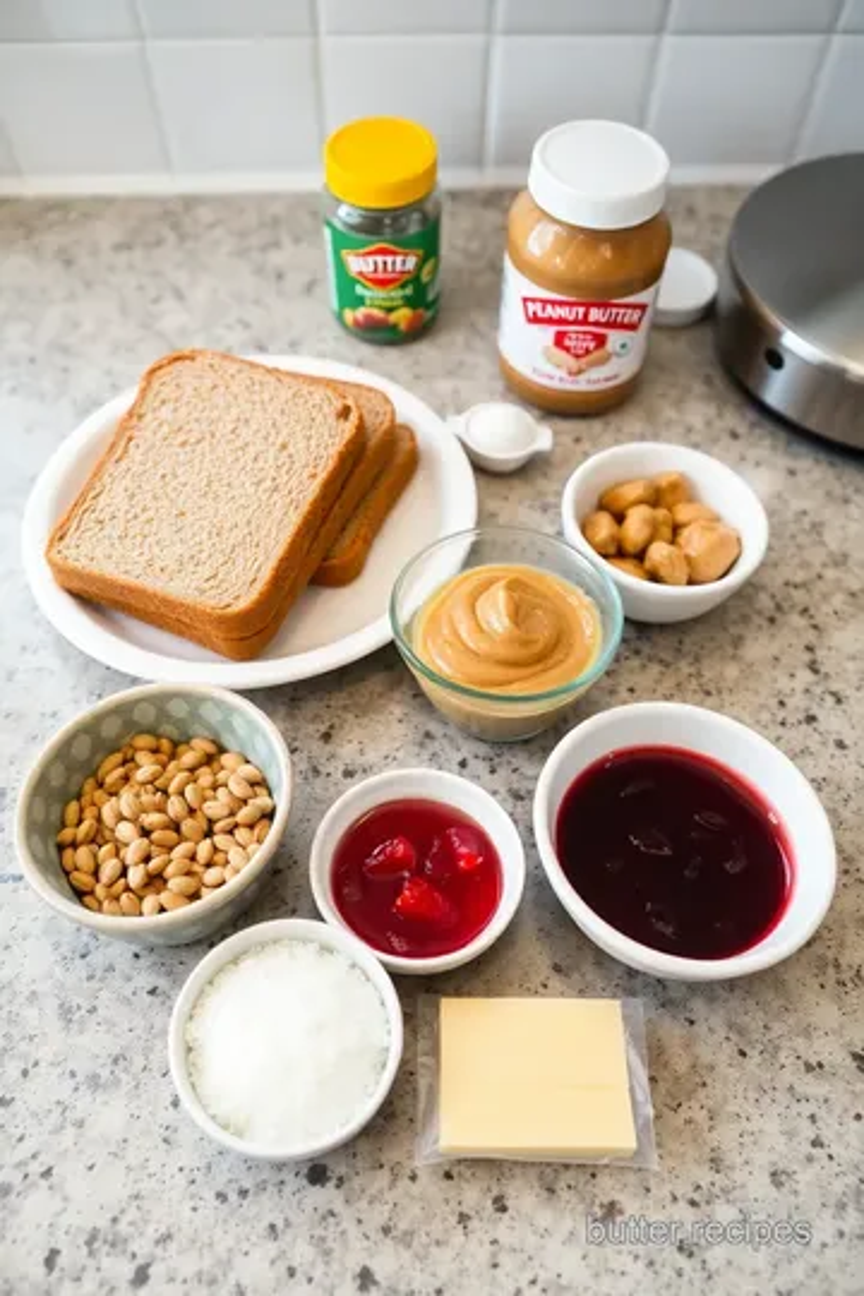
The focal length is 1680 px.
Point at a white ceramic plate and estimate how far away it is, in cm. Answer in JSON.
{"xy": [315, 610], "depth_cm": 72.2}
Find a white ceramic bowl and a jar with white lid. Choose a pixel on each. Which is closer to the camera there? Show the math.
White ceramic bowl: pixel (735, 759), depth ≈ 64.4 cm
Jar with white lid: pixel (584, 267), depth ≈ 72.1 cm
Compare the depths: 64.4 < 72.1
Closer to the camera: white ceramic bowl
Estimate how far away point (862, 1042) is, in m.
0.61
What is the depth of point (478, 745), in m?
0.69
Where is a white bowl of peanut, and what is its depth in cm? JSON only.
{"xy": [157, 812], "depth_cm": 63.8}
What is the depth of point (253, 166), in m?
0.88
